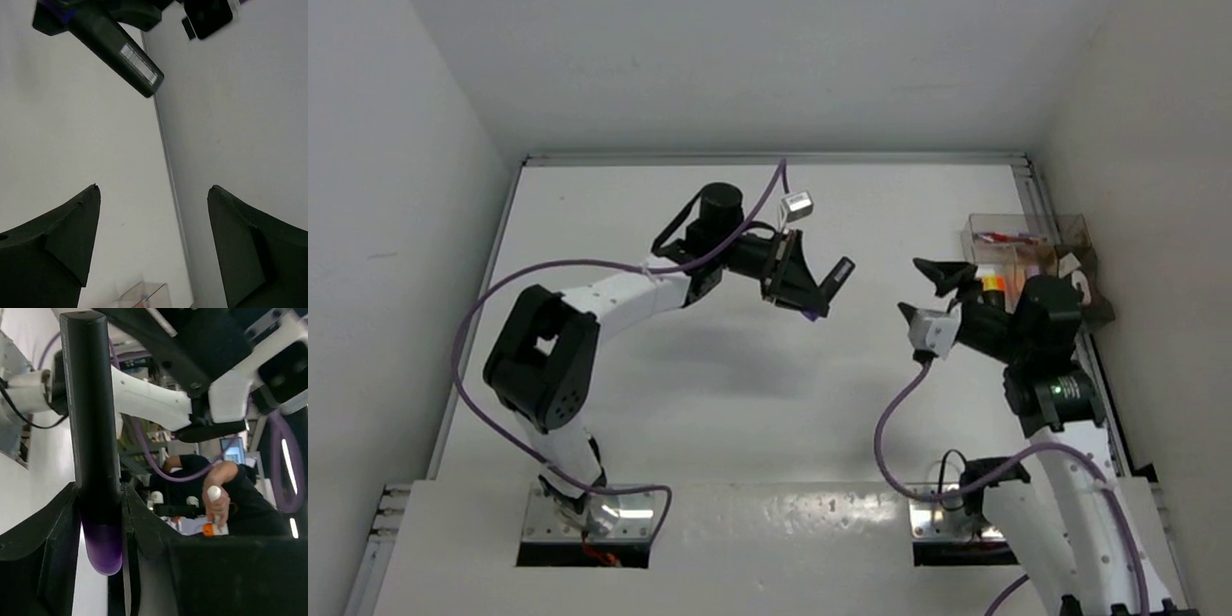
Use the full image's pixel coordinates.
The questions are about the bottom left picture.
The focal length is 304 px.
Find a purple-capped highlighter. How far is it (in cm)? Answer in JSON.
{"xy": [92, 413], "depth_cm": 10.2}
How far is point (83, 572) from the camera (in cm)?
74.0
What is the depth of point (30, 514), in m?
0.535
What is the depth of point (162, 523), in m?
0.092
